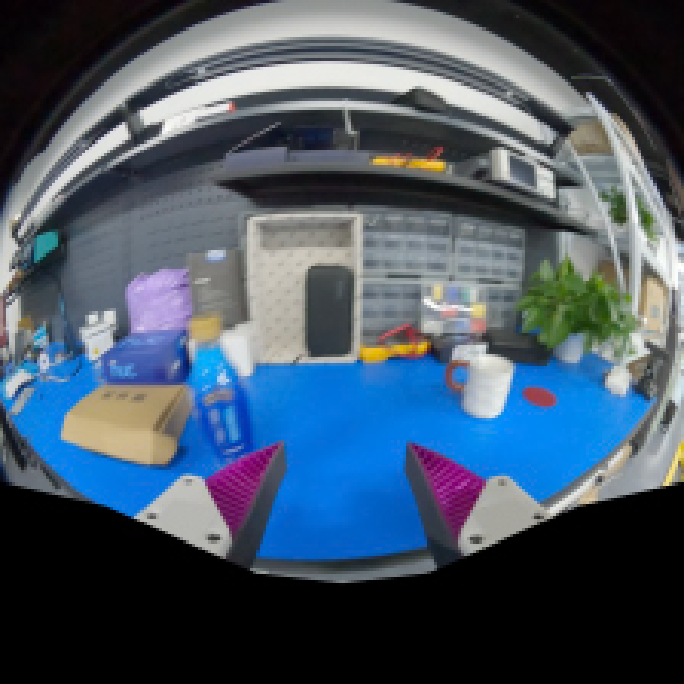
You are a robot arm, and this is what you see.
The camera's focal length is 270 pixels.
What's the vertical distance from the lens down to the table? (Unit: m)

0.279

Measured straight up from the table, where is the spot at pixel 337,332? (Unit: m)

0.074

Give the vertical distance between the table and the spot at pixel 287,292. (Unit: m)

0.159

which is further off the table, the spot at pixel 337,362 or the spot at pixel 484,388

spot at pixel 484,388

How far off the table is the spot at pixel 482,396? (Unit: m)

0.050

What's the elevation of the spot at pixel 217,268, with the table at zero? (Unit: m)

0.236

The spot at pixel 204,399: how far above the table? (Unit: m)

0.151

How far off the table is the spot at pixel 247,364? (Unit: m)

0.027

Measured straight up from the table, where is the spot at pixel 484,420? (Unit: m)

0.000

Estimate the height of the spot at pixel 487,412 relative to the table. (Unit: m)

0.020

